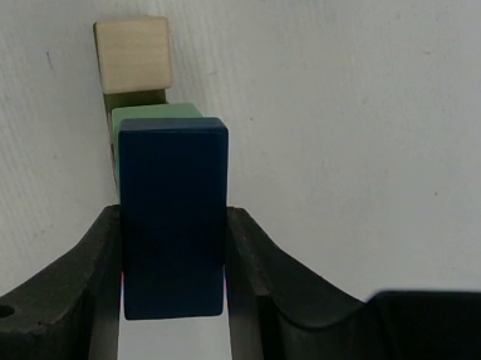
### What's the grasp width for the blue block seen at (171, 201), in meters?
0.028 meters.

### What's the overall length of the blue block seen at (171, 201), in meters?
0.056 meters.

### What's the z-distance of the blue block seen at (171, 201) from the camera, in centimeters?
12.8 centimeters.

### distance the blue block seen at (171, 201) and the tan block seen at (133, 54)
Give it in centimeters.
8.8 centimeters.

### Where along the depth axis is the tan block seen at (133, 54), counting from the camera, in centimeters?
19.9 centimeters.

